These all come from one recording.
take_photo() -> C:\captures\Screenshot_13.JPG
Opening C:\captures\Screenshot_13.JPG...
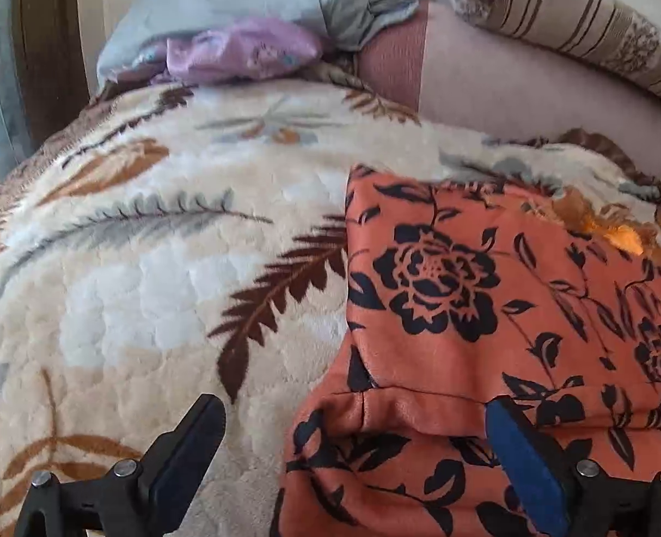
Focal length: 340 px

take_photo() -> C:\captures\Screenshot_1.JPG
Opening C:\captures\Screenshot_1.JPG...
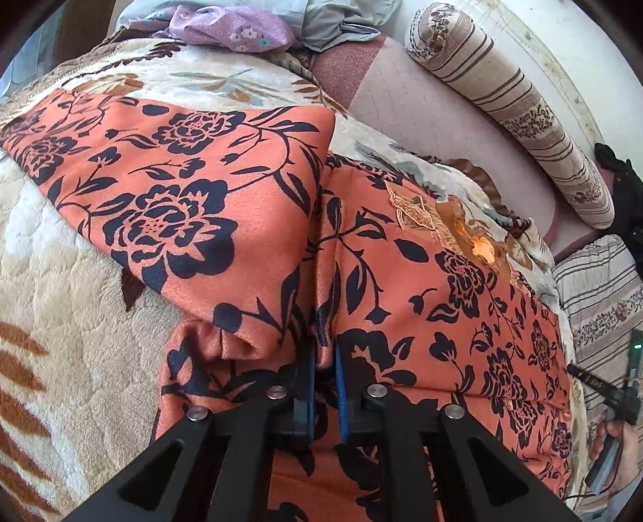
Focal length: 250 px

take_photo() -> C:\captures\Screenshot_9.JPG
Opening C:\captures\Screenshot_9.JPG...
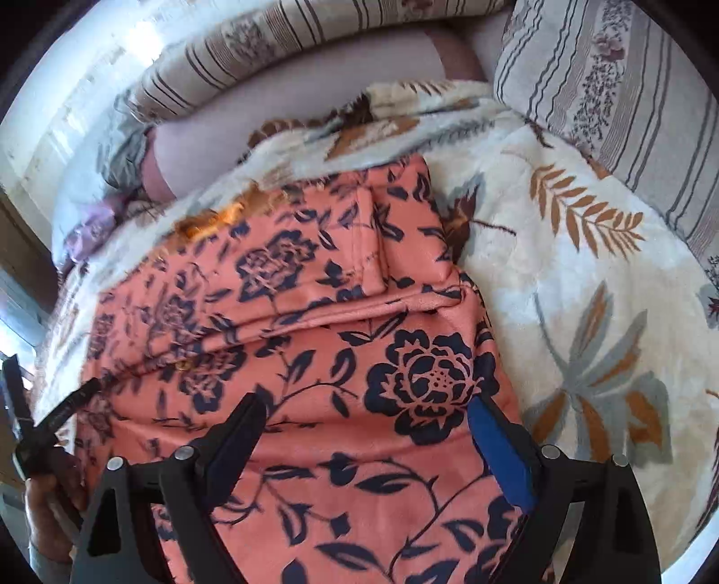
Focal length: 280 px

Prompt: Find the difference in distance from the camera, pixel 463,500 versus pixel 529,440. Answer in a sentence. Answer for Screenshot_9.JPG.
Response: The camera's distance to pixel 463,500 is greater than its distance to pixel 529,440 by 0.034 metres.

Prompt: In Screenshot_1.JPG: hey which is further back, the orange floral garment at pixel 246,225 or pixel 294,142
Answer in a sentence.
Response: Comparing how far the orange floral garment at pixel 246,225 and pixel 294,142 are from the camera, the farther is pixel 294,142.

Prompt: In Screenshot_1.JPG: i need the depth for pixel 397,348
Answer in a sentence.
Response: Pixel 397,348 sits 0.124 metres from the camera.

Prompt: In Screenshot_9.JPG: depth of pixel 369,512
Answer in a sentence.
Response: As far as I can tell, pixel 369,512 is 0.113 metres from the camera.

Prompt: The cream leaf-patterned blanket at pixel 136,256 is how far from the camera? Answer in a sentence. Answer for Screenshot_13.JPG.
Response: The range from the camera to the cream leaf-patterned blanket at pixel 136,256 is 0.192 metres.

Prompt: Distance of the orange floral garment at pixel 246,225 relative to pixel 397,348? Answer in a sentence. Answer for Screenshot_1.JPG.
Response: Measured point to point, pixel 397,348 and the orange floral garment at pixel 246,225 are 0.097 metres apart.

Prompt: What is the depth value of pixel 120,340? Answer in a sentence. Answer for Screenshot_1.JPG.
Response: Along the camera's viewing axis, pixel 120,340 is 0.075 metres out.

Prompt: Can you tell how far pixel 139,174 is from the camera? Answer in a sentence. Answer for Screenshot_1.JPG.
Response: Along the camera's viewing axis, pixel 139,174 is 0.114 metres out.

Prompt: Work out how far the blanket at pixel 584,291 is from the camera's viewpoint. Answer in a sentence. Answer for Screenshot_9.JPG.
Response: The picture puts the blanket at pixel 584,291 at a depth of 0.148 metres.

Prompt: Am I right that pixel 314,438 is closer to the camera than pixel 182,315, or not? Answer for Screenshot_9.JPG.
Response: Yes.

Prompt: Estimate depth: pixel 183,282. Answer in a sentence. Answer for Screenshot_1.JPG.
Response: The distance between the lens and pixel 183,282 is 0.079 metres.

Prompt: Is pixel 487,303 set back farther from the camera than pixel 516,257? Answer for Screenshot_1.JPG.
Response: No.

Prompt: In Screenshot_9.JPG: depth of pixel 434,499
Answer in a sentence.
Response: The distance between the lens and pixel 434,499 is 0.109 metres.

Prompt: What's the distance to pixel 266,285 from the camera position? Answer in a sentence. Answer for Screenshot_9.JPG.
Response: The depth of pixel 266,285 is 0.207 metres.

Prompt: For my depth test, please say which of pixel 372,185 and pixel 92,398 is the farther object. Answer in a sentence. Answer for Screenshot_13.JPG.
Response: Comparing how far pixel 372,185 and pixel 92,398 are from the camera, the farther is pixel 372,185.

